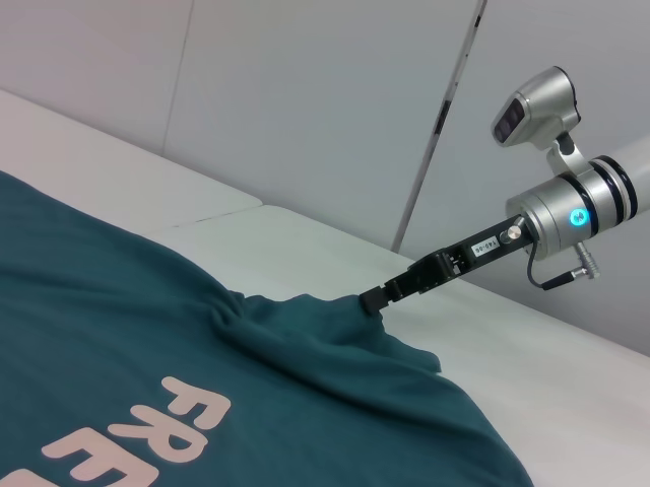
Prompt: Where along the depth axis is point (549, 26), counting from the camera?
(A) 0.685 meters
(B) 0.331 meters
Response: A

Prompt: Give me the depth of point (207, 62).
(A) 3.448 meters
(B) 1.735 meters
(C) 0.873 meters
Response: C

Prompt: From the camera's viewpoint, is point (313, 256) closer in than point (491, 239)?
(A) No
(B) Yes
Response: A

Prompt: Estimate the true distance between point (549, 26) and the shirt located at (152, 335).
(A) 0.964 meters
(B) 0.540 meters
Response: B

